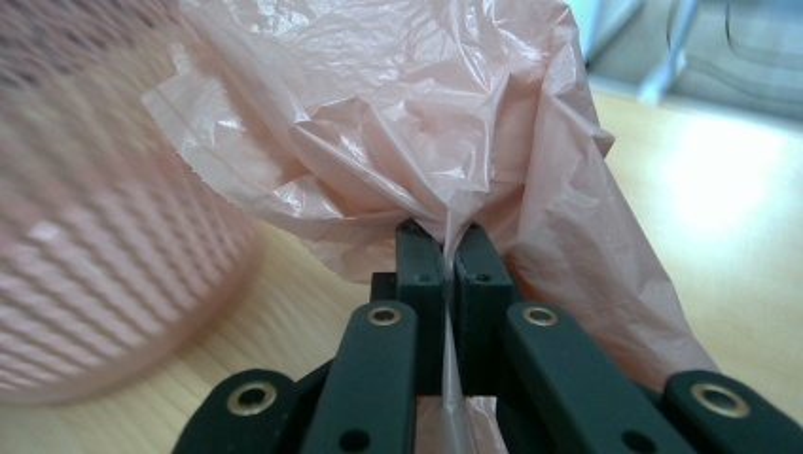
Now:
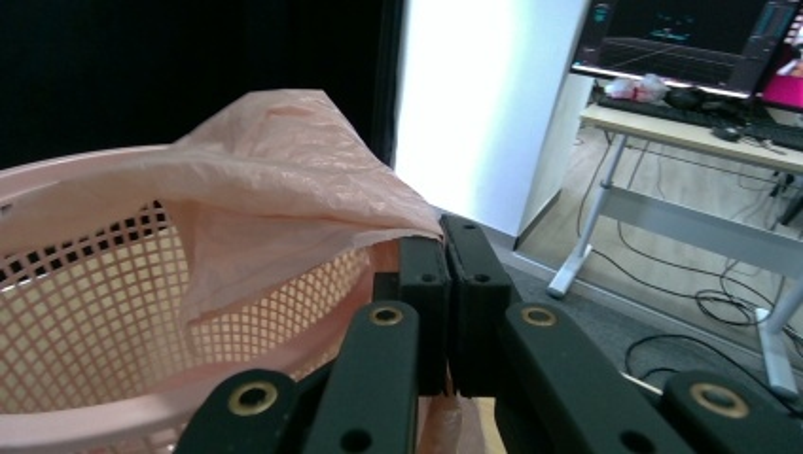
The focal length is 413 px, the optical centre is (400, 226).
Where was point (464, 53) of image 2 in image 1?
out of view
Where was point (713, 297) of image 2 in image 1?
out of view
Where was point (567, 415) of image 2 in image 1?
on the gripper
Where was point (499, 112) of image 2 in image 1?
out of view
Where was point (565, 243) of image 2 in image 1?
[651, 55]
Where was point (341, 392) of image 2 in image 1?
on the gripper
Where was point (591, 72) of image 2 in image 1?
out of view
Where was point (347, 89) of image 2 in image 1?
out of view
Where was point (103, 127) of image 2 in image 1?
out of view
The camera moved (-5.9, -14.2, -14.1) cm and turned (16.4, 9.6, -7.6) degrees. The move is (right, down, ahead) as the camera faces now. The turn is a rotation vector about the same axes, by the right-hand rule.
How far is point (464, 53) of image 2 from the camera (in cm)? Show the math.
In image 1: out of view, so can't triangulate
Depth by eye ≈ 171.3 cm
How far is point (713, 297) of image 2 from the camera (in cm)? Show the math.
In image 1: out of view, so can't triangulate
Depth by eye ≈ 177.9 cm
